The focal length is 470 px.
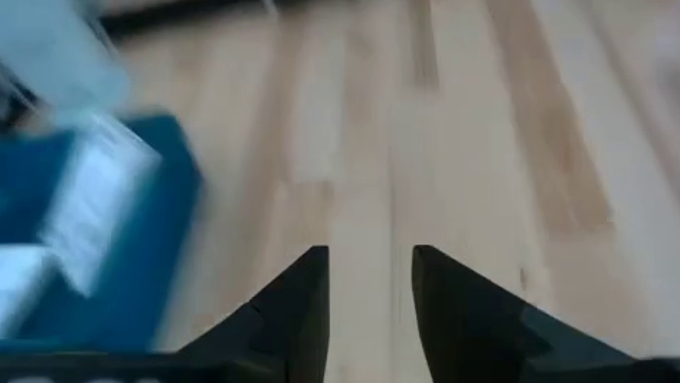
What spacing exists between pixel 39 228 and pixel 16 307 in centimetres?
9.2

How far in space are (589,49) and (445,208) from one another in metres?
0.18

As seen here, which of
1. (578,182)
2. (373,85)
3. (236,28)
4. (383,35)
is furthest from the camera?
(236,28)

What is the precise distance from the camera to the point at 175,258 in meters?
0.33

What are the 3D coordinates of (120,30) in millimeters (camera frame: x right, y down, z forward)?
(-294, -215, 614)

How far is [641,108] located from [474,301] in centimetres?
29.7

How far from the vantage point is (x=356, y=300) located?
27.7cm

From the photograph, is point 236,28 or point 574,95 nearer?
point 574,95

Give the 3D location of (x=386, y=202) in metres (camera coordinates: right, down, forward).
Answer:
(0.031, 0.007, 0.316)

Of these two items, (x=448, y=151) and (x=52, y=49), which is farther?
(x=52, y=49)

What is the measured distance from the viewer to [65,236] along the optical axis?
0.33 m

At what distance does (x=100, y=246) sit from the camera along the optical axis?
0.32 m

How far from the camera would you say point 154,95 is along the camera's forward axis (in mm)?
487

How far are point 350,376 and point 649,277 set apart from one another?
0.532ft

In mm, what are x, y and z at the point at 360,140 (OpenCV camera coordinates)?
(16, -39, 360)

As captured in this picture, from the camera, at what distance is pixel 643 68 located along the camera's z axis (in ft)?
1.06

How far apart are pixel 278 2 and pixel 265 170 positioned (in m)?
0.27

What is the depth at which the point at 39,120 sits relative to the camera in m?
0.52

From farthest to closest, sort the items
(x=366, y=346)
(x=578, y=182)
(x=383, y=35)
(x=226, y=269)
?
(x=383, y=35) → (x=226, y=269) → (x=578, y=182) → (x=366, y=346)

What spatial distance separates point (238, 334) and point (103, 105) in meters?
0.52

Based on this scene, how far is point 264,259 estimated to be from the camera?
314 mm

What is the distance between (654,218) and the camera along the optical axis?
0.26 m

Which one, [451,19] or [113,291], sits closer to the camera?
[113,291]
